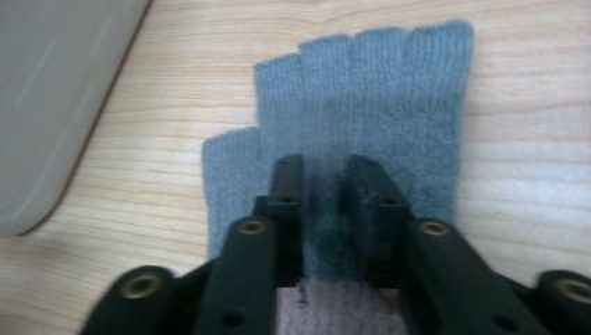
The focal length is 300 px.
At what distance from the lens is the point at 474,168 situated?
10.6 cm

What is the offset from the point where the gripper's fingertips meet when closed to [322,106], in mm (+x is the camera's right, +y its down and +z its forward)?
(1, -29, 0)

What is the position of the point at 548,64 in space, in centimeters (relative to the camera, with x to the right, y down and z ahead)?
(9.6, -3.9, 11.4)

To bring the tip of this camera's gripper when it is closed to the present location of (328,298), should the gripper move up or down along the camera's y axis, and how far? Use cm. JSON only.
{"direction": "down", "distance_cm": 3.2}

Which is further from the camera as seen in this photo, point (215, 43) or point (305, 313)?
point (215, 43)

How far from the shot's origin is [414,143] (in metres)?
0.095

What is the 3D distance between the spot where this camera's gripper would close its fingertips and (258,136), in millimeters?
32

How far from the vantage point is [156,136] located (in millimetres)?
161

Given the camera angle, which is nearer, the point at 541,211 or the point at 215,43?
the point at 541,211

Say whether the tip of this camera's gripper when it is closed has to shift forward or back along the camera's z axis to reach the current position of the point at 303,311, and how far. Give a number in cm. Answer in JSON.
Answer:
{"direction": "back", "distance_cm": 2.2}

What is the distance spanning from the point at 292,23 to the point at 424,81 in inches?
3.68

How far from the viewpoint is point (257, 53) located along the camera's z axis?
163 millimetres

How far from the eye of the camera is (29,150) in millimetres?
145

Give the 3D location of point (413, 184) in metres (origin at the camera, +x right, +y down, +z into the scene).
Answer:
(0.036, 0.005, 0.093)

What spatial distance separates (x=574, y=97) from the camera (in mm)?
107

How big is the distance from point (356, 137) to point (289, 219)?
0.139 feet

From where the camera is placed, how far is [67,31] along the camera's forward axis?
0.516 feet

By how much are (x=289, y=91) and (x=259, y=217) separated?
0.068m

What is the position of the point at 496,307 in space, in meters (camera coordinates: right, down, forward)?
(0.032, 0.022, 0.048)

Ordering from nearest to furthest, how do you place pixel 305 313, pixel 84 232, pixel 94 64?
pixel 305 313 → pixel 84 232 → pixel 94 64

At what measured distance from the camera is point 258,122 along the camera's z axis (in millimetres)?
128

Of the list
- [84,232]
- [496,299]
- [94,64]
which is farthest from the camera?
[94,64]

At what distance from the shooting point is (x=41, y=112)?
0.148 metres

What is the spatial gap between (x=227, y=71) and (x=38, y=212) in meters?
0.121

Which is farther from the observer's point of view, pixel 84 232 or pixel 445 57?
pixel 84 232
